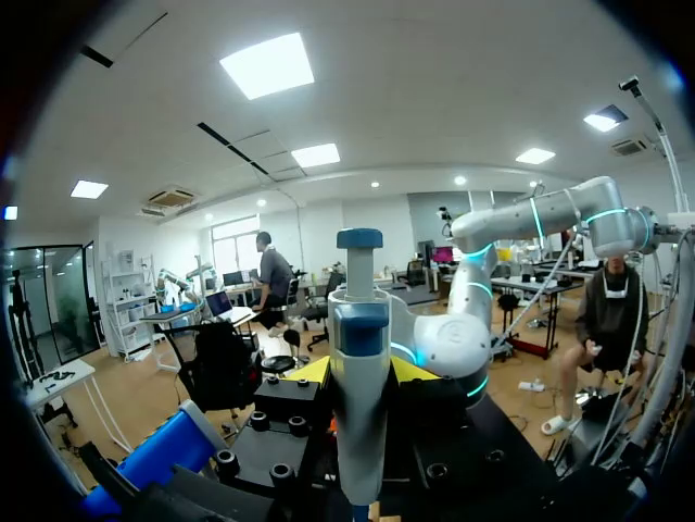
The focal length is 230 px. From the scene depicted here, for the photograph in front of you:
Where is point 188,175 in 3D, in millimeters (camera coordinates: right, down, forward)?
(-2409, -1366, 2403)

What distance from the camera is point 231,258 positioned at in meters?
5.354

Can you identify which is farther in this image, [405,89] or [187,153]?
[187,153]

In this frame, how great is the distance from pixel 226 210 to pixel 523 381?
5599mm

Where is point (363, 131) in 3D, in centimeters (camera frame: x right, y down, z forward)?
(6.1, -169.5, 240.9)

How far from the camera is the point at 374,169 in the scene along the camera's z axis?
11.881 ft

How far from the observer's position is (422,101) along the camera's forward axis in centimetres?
180.9

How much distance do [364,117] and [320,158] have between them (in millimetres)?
1025

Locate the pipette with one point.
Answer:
(358, 360)

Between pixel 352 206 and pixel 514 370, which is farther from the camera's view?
pixel 352 206

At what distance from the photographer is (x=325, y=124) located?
2.154m

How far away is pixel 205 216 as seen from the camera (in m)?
4.255

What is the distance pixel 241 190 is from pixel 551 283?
187.81 inches

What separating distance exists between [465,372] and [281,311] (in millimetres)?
2413

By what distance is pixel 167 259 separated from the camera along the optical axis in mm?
3905

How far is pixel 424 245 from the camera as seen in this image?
5.284 metres

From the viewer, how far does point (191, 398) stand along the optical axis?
0.907 metres

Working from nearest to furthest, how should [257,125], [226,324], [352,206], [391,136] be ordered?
1. [226,324]
2. [257,125]
3. [391,136]
4. [352,206]
